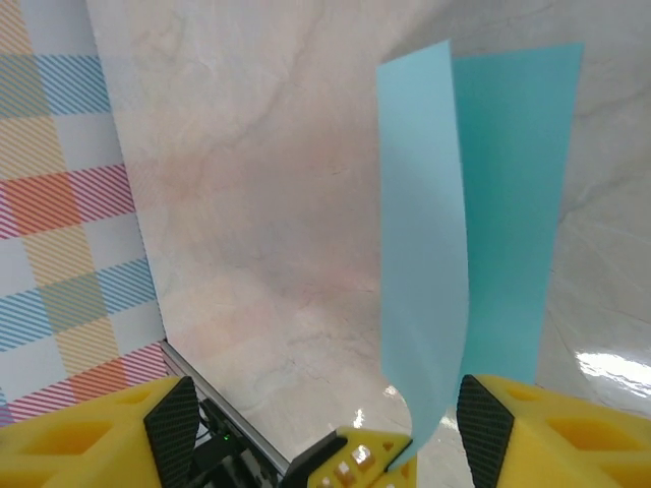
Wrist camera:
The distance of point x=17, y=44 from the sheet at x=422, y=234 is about 68.2 cm.
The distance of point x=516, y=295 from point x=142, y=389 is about 16.6 cm.
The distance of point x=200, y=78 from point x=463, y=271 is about 29.7 cm.
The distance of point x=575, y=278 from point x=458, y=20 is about 12.1 cm.
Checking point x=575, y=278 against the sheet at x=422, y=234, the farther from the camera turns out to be the sheet at x=422, y=234.
